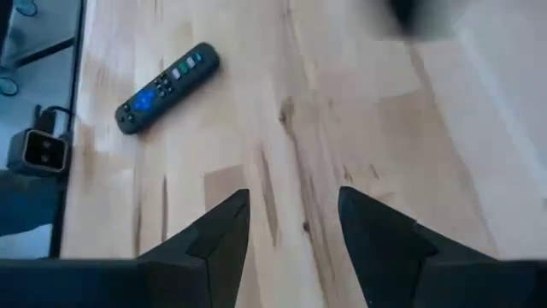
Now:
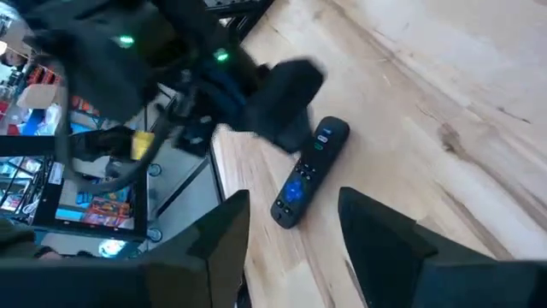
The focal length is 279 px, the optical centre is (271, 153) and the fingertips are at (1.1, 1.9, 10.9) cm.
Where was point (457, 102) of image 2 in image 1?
[308, 82]
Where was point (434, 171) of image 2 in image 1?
[263, 132]
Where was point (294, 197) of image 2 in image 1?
[142, 106]
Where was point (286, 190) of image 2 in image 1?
[138, 97]
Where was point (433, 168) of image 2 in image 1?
[263, 130]
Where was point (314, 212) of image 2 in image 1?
[159, 128]
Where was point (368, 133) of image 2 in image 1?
[234, 75]
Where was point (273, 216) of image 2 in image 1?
[116, 118]
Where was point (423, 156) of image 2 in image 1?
[261, 117]
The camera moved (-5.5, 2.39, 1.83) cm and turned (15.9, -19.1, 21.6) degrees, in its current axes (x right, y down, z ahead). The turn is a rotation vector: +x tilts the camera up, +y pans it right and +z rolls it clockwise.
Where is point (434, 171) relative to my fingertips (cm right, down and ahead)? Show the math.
In image 1: (263, 132)
Lens distortion: small
Corrected for the turn = (263, 132) rotated by (-15.9, 19.1, -21.6) degrees = (365, 196)
Parallax in x = 365 - 434 = -69 px
Pixels from centre = 365 - 271 = 94 px
Depth = (focal length · move right - pixels from centre · move ahead) / parallax = (279 · (-5.5) - 94 · 1.83) / (-69) = (-1534.5 - 172.02) / (-69) = -1706.52 / (-69) = 24.7 cm
Right of the camera ≈ 14.7 cm
Down from the camera ≈ 1.6 cm
Offset = (right, down, depth) - fingertips = (14.7, 1.6, 24.7) - (1.1, 1.9, 10.9) = (13.6, -0.3, 13.8) cm
Is that point where the fingertips would close? no
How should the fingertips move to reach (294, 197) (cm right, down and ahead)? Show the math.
In image 1: (142, 106)
Lens distortion: small
Corrected for the turn = (142, 106) rotated by (-15.9, 19.1, -21.6) degrees = (247, 214)
Parallax in x = 247 - 294 = -47 px
Pixels from centre = 247 - 271 = -24 px
Depth = (focal length · move right - pixels from centre · move ahead) / parallax = (279 · (-5.5) - (-24) · 1.83) / (-47) = (-1534.5 - (-43.92)) / (-47) = -1490.58 / (-47) = 31.7 cm
Right of the camera = (x - centre x) · depth / focal length = (294 - 271) · 31.7 / 279 = 2.6 cm
Down from the camera = (y - centre y) · depth / focal length = (197 - 153) · 31.7 / 279 = 5.0 cm
Offset = (right, down, depth) - fingertips = (2.6, 5.0, 31.7) - (1.1, 1.9, 10.9) = (1.5, 3.1, 20.8) cm
Is that point where the fingertips would close? no
